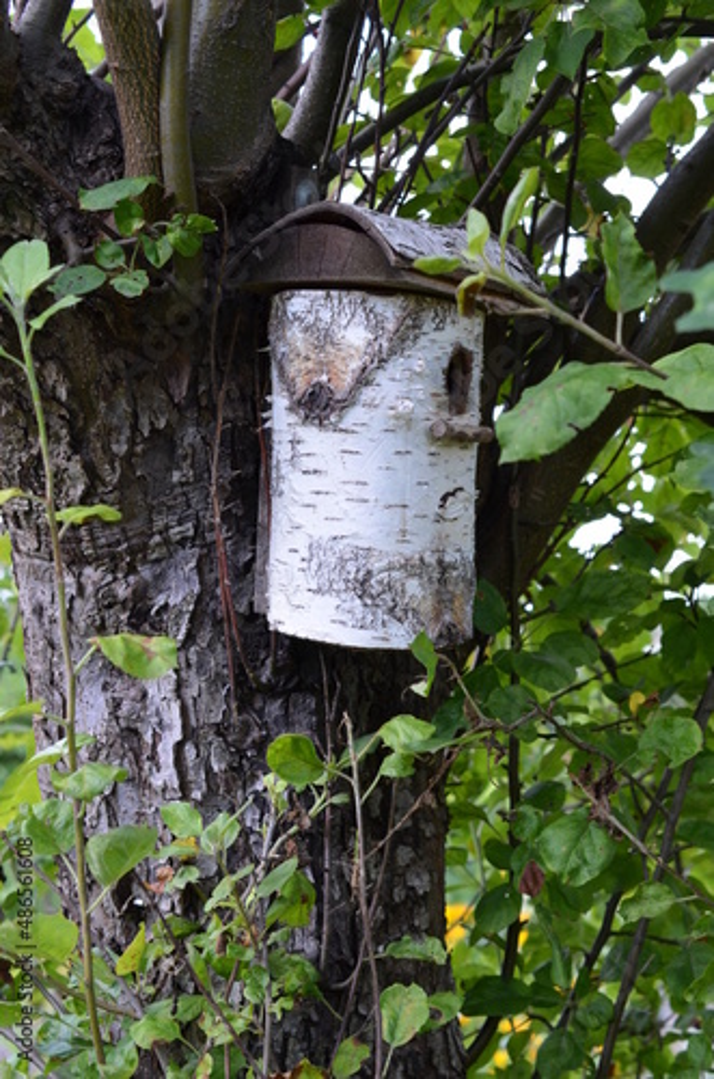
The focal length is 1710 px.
Query: Assess if the birdhouse near (367, 432) is at a larger distance from the camera than the vine stem near (70, 674).
A) Yes B) No
Result: A
Query: Need depth of the dark metal roof from the camera.
A) 2.2m B) 1.3m
Result: B
Query: From where this photo was taken, how far away is the green leafy branch near (132, 240)?
A) 0.6m B) 1.2m
Result: B
